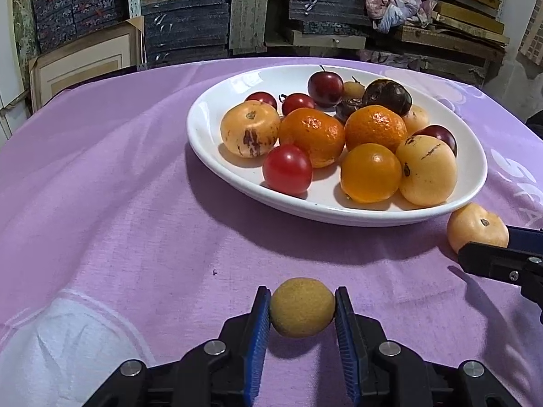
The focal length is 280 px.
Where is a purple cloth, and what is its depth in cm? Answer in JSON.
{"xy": [94, 247], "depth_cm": 14.7}
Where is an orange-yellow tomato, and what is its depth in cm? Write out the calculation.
Location: (371, 168)
Edges: (371, 143), (371, 202)
Apparent span = 202 - 143 = 59 px
Actual span ≈ 3.7 cm
Depth = focal length · actual span / apparent span = 280 · 3.7 / 59 = 17.6 cm
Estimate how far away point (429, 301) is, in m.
0.145
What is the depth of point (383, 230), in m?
0.178
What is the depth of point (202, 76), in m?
0.377
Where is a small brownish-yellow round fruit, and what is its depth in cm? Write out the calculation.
Location: (302, 305)
Edges: (302, 277), (302, 337)
Apparent span = 337 - 277 = 60 px
Actual span ≈ 2.5 cm
Depth = focal length · actual span / apparent span = 280 · 2.5 / 60 = 11.7 cm
